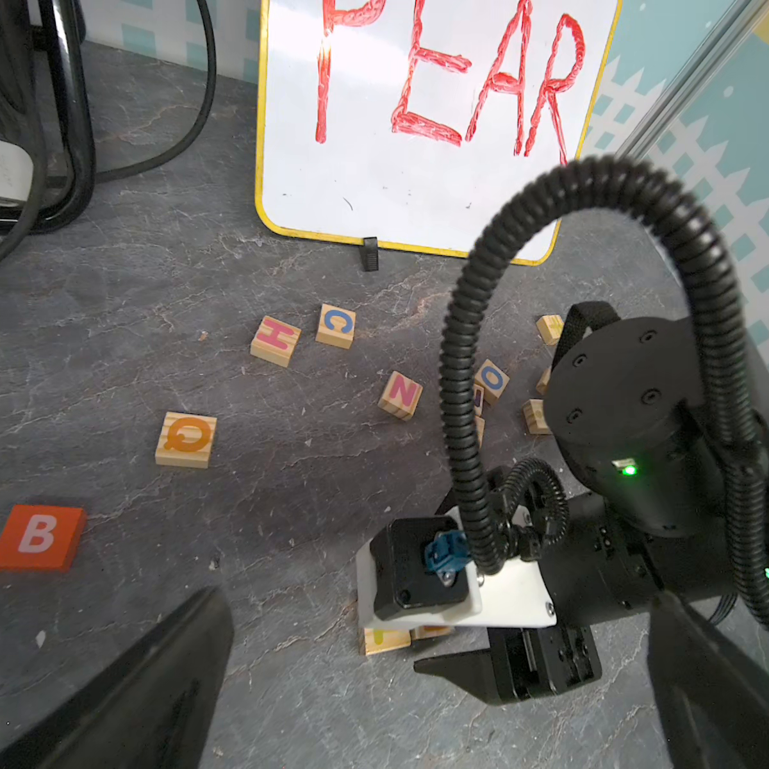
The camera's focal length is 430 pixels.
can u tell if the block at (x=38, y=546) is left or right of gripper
Left, judging by the image.
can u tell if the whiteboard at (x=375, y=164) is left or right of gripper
Left, judging by the image.
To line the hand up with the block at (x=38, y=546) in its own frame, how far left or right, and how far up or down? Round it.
It's 21 centimeters left and 9 centimeters down in the gripper's frame.
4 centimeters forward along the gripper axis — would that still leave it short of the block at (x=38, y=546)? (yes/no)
Yes.
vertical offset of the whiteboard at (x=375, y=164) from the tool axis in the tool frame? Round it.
You'd move 7 centimeters up.
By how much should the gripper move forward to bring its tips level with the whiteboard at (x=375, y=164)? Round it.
Still 37 centimeters.
